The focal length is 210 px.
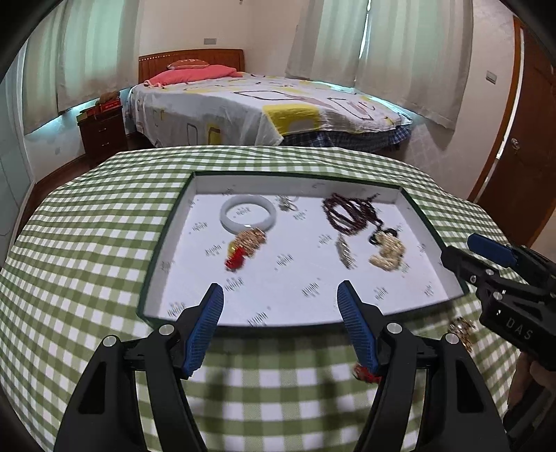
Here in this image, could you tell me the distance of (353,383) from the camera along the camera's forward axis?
135 mm

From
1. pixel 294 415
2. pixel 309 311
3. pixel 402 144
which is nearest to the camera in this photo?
pixel 294 415

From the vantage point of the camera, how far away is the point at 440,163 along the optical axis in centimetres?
127.6

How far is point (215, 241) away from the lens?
230 mm

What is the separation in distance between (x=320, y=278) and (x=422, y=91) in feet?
5.555

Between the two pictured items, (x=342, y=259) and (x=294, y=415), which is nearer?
(x=294, y=415)

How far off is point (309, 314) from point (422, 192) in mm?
380

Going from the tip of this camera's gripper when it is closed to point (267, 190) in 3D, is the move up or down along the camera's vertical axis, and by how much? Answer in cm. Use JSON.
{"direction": "up", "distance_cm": 9.4}

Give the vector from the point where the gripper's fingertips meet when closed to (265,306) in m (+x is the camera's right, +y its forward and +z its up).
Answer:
(-0.013, 0.051, -0.031)

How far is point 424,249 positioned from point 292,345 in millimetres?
228

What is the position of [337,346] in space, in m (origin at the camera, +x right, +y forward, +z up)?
(0.049, 0.160, -0.098)

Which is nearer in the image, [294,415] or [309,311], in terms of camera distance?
[294,415]

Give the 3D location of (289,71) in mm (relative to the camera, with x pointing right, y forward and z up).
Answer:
(92, 1733, 1664)

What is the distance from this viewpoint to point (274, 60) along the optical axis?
6.042 ft

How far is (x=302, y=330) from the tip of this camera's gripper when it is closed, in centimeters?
4.5

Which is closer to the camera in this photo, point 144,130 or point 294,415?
point 294,415

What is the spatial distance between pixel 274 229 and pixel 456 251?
0.195 m

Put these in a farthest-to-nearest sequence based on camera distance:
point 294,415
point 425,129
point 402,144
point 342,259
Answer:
point 402,144 → point 425,129 → point 342,259 → point 294,415

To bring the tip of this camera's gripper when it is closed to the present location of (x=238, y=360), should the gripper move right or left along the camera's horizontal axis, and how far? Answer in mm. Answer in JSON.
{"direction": "left", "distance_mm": 33}

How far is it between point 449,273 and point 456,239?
0.143 m

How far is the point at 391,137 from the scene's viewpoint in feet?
3.946

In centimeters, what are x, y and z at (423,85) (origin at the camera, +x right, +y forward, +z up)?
(104.5, 100.5, 107.3)

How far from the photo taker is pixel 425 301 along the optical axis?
0.638 feet

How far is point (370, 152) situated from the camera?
1.089 meters

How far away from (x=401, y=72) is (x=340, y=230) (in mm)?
1639

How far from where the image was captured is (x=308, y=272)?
8.42 inches

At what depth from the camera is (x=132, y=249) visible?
8.14 inches
